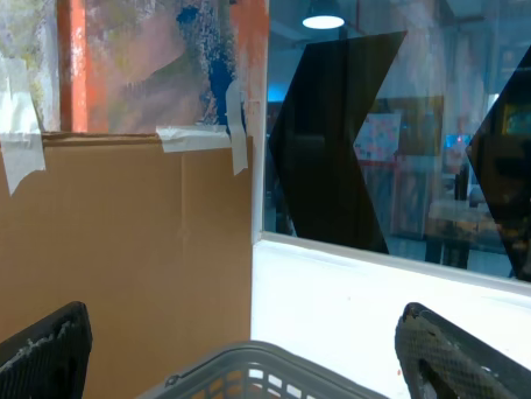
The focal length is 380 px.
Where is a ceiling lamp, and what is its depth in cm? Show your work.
Location: (323, 19)
Endpoints: (307, 15), (336, 1)
Size in pixels = √((336 - 307)² + (15 - 1)²) = 32 px
Actual size ≈ 6.5 cm
Depth = focal length × actual size / size in pixels = 380 × 6.5 / 32 = 77.2 cm
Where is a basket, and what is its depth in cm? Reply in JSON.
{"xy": [250, 371], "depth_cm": 60.2}
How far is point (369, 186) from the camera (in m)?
0.763
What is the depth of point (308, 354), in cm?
83.6
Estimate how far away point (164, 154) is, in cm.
65.9
